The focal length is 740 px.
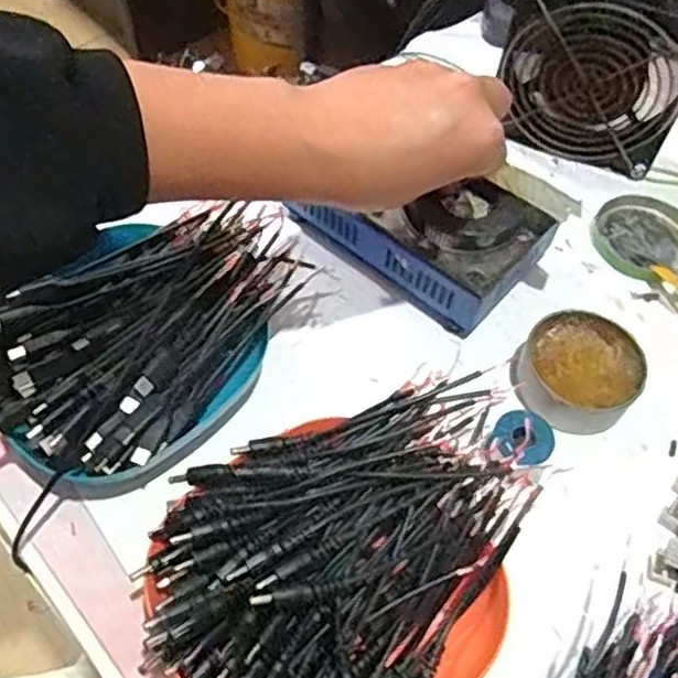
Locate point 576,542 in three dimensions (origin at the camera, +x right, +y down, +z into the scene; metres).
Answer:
(0.117, 0.101, 0.368)

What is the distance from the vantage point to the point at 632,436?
0.398m

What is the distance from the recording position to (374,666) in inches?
12.16

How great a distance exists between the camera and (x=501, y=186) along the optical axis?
41.4cm

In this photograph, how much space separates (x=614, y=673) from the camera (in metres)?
0.291

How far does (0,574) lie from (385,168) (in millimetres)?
743

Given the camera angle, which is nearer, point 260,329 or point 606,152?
point 260,329

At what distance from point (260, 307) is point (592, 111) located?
0.868 feet

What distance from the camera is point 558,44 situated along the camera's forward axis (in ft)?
1.499

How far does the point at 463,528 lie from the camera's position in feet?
1.082

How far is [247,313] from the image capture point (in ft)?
1.264

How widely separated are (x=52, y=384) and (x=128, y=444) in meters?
0.047

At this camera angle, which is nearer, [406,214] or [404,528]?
[404,528]

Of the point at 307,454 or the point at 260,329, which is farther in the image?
the point at 260,329

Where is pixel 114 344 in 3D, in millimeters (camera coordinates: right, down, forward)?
(-110, 3, 361)

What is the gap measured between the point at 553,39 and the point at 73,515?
39.1 centimetres

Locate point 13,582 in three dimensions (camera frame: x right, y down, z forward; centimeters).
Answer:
(-36.2, 27.1, 83.2)

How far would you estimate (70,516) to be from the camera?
0.359m

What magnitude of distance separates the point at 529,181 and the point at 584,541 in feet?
0.641

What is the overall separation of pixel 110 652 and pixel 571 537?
22.3cm

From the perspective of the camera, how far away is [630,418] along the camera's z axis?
40.3cm

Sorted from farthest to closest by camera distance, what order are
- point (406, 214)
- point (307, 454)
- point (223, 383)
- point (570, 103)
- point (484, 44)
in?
point (484, 44) > point (570, 103) > point (406, 214) > point (223, 383) > point (307, 454)

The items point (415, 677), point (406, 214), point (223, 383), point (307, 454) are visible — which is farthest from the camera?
point (406, 214)
